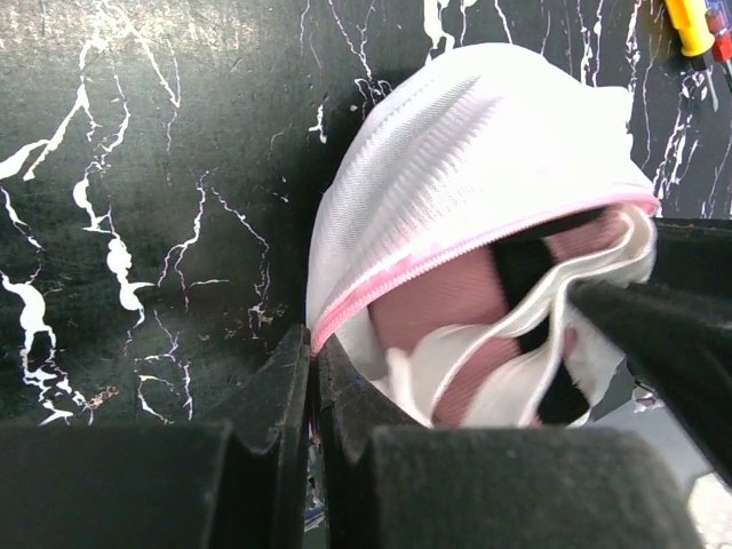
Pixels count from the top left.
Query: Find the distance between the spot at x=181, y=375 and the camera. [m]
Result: 0.203 metres
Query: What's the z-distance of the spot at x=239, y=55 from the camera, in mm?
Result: 188 millimetres
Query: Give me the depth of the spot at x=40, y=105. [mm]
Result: 151 millimetres
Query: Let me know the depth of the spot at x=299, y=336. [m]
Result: 0.133 metres
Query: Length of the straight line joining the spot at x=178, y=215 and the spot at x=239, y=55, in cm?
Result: 6.6 centimetres
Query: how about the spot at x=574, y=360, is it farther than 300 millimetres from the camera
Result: no
